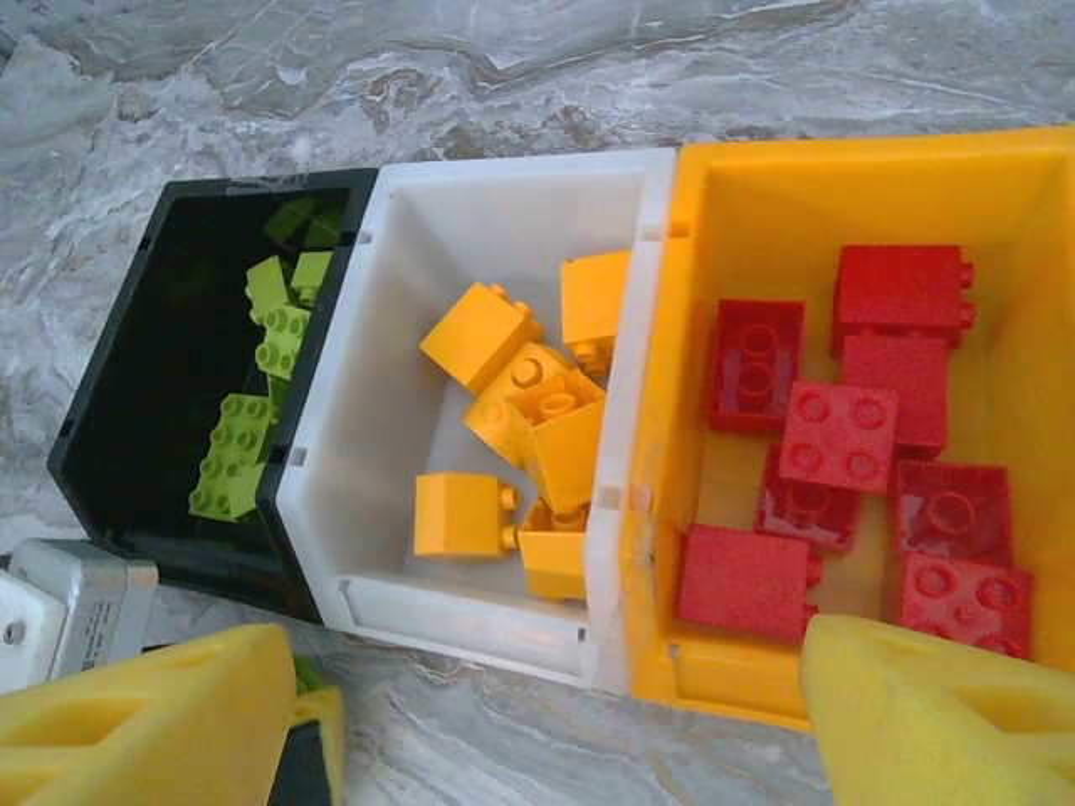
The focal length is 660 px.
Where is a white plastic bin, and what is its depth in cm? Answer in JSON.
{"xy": [445, 225], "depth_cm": 27.7}
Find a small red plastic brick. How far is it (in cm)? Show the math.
Position in the image: (842, 427)
Edge pixels: (833, 486), (844, 387)
Size in the image = √((844 - 833)² + (486 - 387)²) = 100 px
True size ≈ 3.1 cm
Depth = focal length × true size / size in the image = 660 × 3.1 / 100 = 20.5 cm
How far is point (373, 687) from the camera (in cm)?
27.3
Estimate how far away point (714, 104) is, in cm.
32.1
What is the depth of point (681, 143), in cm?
32.0
